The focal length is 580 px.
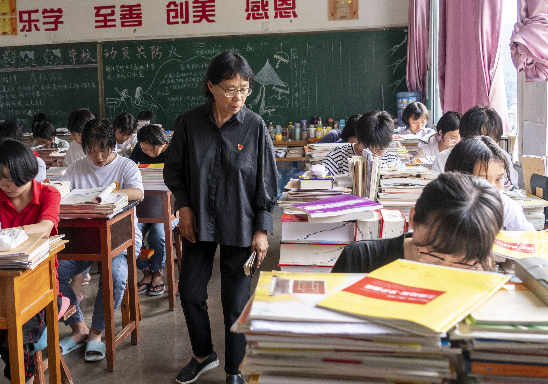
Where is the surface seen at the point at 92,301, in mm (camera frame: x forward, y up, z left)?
(3475, -671, 1107)

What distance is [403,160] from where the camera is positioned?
12.8ft

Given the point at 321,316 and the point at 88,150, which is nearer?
the point at 321,316

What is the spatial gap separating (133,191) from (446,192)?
6.86ft

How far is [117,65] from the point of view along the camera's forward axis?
767 centimetres

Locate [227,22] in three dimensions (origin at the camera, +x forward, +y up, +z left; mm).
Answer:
(7499, 2209, 612)

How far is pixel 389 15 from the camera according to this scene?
292 inches

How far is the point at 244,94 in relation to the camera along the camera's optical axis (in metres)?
2.18

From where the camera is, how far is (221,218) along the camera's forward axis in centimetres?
224

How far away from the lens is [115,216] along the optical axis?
2625mm

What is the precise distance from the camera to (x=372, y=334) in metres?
0.74

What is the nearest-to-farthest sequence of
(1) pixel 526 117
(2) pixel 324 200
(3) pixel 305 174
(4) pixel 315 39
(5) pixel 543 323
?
(5) pixel 543 323
(2) pixel 324 200
(3) pixel 305 174
(1) pixel 526 117
(4) pixel 315 39

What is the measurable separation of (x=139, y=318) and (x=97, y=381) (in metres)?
0.68

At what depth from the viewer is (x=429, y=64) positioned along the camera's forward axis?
6.98 m

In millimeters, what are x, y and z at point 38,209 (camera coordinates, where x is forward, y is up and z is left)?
(2282, -71, 959)

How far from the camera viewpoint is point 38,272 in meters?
1.85

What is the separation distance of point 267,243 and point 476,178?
1280 mm

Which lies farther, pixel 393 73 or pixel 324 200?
pixel 393 73

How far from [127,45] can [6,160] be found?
19.1ft

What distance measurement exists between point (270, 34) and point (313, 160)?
338 cm

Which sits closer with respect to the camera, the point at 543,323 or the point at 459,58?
the point at 543,323

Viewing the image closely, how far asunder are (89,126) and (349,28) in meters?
5.03

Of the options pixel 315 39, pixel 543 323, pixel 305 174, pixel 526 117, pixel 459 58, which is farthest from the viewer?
pixel 315 39
